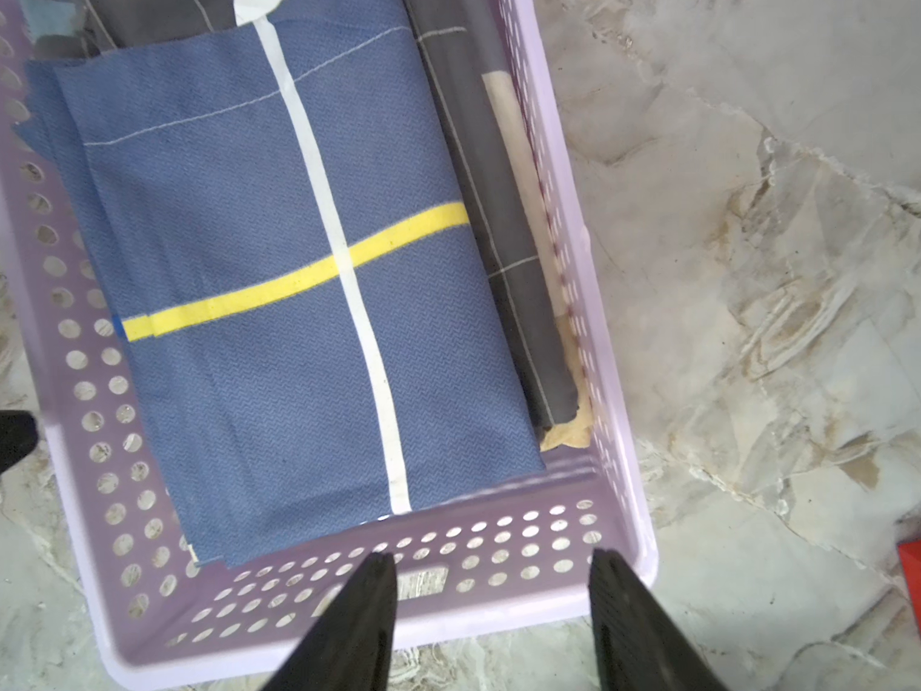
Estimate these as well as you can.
Relative to the gripper, where exactly is the dark grey checked cloth at pixel (445, 2): left/right, above/below, ahead/behind? 22 mm to the left, 129 mm up and 143 mm forward in the gripper frame.
How far is the basket at pixel (493, 557) in front of your fingers, counting only the gripper's forward direction? About 58 mm along the axis.
Where does the basket at pixel (493, 557) sit laterally compared with the fingertips? Around 2 mm to the left.
